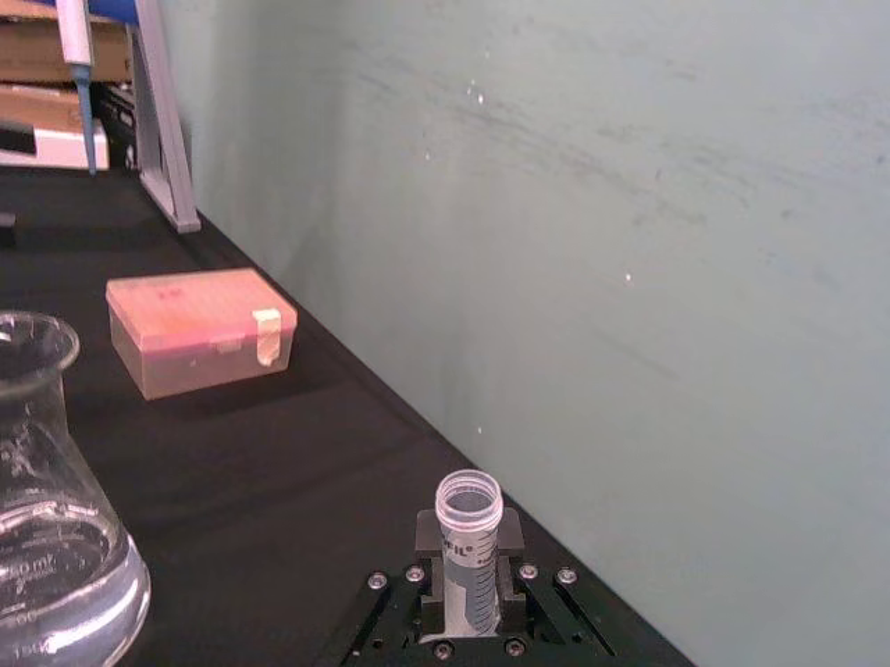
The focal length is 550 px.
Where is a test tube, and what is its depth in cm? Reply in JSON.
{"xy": [467, 493], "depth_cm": 14.9}
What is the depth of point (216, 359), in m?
0.402
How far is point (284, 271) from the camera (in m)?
1.282
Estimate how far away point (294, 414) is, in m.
0.411
